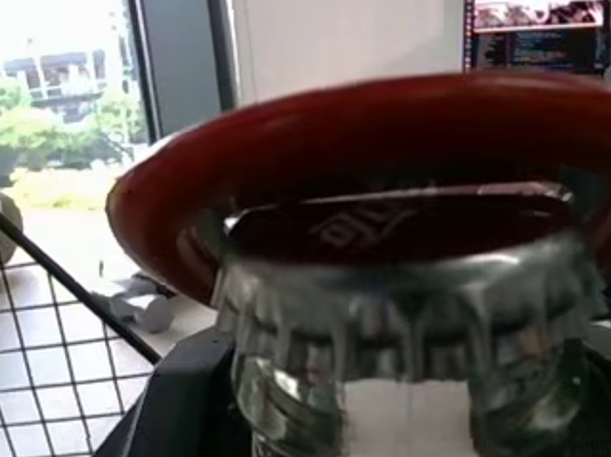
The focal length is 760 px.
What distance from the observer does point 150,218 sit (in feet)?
0.22

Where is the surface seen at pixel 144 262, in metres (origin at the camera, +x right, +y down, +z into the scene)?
(-0.015, 0.003, 0.071)

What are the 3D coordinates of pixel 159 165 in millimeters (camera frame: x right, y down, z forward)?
(-12, -5, 62)

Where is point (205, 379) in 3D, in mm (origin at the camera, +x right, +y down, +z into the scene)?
(-10, 15, 75)

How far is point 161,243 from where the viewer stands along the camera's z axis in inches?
2.72

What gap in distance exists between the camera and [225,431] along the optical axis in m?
0.07

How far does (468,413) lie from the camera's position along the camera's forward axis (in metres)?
0.07

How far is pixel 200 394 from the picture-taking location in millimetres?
74

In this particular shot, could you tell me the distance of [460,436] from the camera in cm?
6.8

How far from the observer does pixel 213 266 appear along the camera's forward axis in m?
0.07

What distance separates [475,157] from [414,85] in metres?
0.01

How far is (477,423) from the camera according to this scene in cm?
6.7

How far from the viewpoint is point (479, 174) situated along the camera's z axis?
0.219 feet
